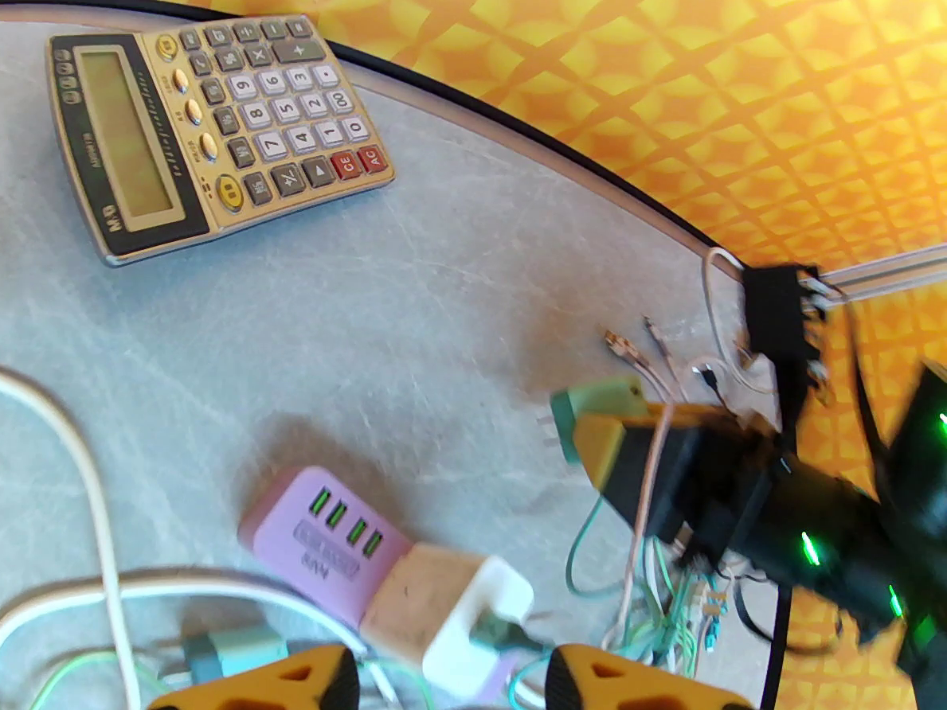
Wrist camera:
Question: Looking at the image, how far left or right of the fingertips is the purple power strip at column 315, row 535? [centimetres] Say it as you would aloud.
Answer: Left: four centimetres

Question: What's the left-right separation from the fingertips to the calculator at column 198, row 134? [centimetres] Say it as you would aloud.
Answer: Left: ten centimetres

Question: How far away along the pointing direction is the purple power strip at column 315, row 535 from the gripper fingertips? [centimetres] Say it as you would aloud.
Answer: Eleven centimetres

Question: Say whether I should move up or down, in my camera's view, to point at the calculator at column 198, row 134.
Answer: Up

Question: Distance the end effector must still advance to draw level with the calculator at column 198, row 134? [centimetres] Say it as you would aloud.
Answer: Nineteen centimetres

Question: What's the forward offset of the white adapter at column 424, row 611 from the fingertips along the tool axis? [centimetres] Say it as you would aloud.
Answer: Eight centimetres

